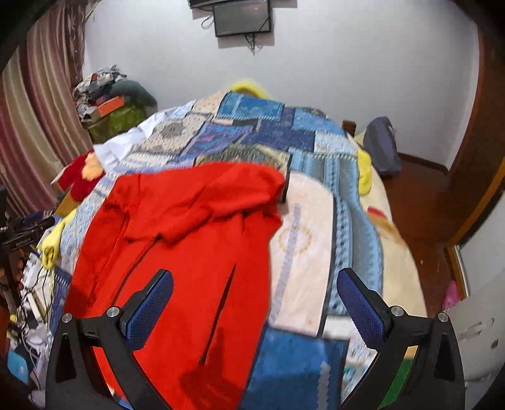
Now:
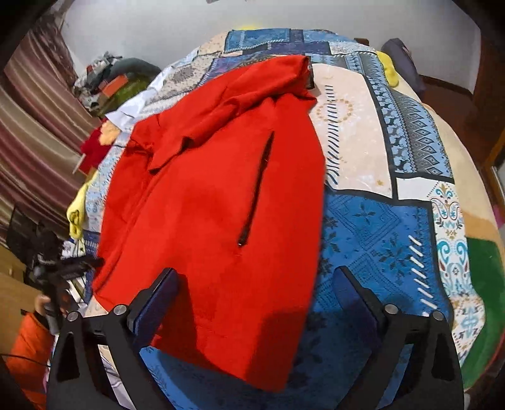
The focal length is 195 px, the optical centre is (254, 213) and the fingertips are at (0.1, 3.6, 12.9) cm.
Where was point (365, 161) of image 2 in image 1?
[305, 301]
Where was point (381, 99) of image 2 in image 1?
[339, 235]
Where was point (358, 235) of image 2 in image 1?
[279, 364]
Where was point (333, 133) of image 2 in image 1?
[285, 268]
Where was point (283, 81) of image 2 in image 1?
[255, 201]
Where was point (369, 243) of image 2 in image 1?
[286, 369]
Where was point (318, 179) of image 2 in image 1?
[261, 318]
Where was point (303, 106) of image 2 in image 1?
[268, 232]
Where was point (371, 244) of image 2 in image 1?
[288, 370]
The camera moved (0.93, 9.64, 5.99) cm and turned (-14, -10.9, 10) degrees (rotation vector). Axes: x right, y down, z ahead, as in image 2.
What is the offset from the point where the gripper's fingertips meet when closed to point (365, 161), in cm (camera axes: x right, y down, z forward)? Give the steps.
Same point in image 1: (305, 301)
Lens distortion: too large to triangulate
Depth by eye ~ 17.2 cm
Right of the camera ~ 11.5 cm
Down from the camera ~ -5.4 cm
Offset = (right, down, depth) - fingertips = (11.5, -5.4, 17.2) - (0.1, 3.6, 12.9) = (11.4, -9.0, 4.3) cm
Between the fingers? no
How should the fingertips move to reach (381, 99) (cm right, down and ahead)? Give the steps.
Same point in image 1: (339, 235)
Lens distortion: too large to triangulate
Depth by eye ~ 19.0 cm
Right of the camera ~ 17.4 cm
Down from the camera ~ -15.7 cm
Offset = (right, down, depth) - fingertips = (17.4, -15.7, 19.0) - (0.1, 3.6, 12.9) = (17.3, -19.3, 6.1) cm
Between the fingers? no
